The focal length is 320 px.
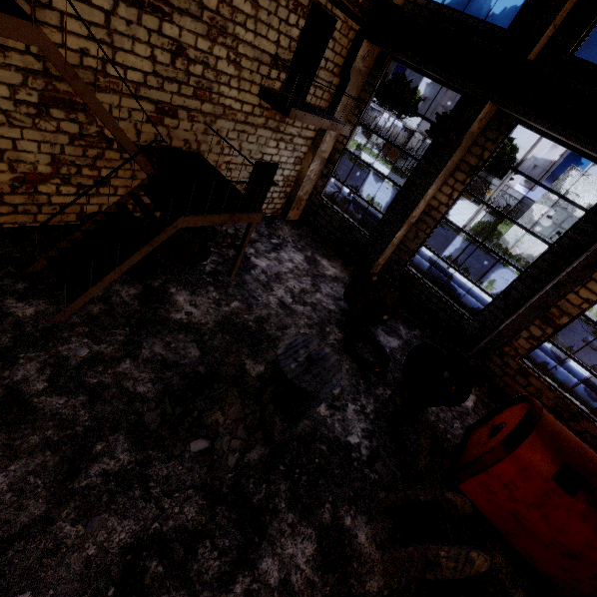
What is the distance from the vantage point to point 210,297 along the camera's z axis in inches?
320

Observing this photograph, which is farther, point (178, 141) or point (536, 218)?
point (536, 218)

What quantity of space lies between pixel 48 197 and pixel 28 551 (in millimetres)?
6730

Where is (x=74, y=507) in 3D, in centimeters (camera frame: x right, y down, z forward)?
(-293, 272, 420)

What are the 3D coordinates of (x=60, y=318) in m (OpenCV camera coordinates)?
(-4.46, 0.38, 5.94)

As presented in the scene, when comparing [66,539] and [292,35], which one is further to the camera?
[292,35]

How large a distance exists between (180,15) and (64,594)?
9.57 m

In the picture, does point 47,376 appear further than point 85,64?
No

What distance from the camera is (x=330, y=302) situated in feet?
33.8

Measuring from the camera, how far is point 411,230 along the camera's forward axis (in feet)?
35.9

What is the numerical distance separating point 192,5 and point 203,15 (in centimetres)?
29

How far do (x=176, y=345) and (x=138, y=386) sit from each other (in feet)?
3.67

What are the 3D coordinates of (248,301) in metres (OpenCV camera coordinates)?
(-1.36, 0.08, 8.60)

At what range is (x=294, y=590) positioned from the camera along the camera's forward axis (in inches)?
181

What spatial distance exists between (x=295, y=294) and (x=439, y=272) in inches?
326

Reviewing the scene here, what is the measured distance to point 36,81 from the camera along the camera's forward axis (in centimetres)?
567

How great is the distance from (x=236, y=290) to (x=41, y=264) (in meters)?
4.24

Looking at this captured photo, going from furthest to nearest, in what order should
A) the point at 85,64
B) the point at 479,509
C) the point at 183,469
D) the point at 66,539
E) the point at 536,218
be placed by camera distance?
the point at 536,218
the point at 479,509
the point at 85,64
the point at 183,469
the point at 66,539

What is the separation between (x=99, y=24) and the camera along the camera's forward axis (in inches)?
224

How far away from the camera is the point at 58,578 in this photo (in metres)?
3.72

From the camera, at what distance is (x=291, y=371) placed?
6.47 meters

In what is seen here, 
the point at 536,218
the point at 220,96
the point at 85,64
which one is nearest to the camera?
the point at 85,64

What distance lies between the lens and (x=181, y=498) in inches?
188
